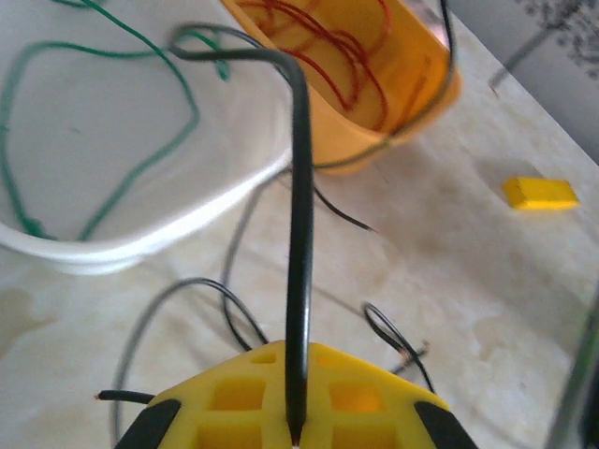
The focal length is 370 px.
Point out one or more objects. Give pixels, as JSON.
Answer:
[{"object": "black cable", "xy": [299, 234]}]

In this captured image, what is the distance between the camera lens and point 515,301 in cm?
30.6

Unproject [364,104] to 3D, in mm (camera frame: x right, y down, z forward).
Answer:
(64, -110, 329)

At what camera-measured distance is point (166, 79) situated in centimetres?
25.6

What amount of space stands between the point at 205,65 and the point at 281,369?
228 mm

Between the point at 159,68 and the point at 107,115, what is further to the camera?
the point at 159,68

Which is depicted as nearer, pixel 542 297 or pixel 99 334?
pixel 99 334

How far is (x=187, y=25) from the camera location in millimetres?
236

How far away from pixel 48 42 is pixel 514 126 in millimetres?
461

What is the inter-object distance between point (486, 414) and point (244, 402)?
24.3 centimetres

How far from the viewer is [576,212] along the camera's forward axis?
0.402 m

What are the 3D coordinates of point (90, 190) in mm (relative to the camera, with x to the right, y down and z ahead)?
(-114, -21, 206)

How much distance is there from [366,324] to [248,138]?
0.144 m

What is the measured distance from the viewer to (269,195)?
0.836 ft

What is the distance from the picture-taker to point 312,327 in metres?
0.227

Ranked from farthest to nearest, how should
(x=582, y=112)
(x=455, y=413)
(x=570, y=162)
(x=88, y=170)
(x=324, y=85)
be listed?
(x=582, y=112), (x=570, y=162), (x=324, y=85), (x=455, y=413), (x=88, y=170)

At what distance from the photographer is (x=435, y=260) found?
0.953 ft

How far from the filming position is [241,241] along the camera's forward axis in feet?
0.762
